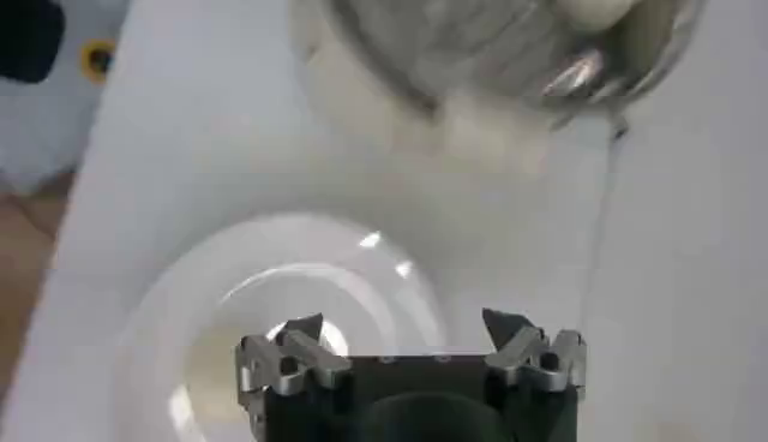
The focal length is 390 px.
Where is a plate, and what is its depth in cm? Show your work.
Location: (239, 302)
Endpoints: (122, 391), (403, 253)
Apparent span = √((403 - 122)² + (391 - 253)²) = 313 px
Real span ≈ 27.8 cm
Distance from the camera = focal length · real span / apparent span = 390 · 27.8 / 313 = 34.6 cm
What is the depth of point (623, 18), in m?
0.323
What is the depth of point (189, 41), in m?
0.366
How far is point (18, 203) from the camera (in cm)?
87.5
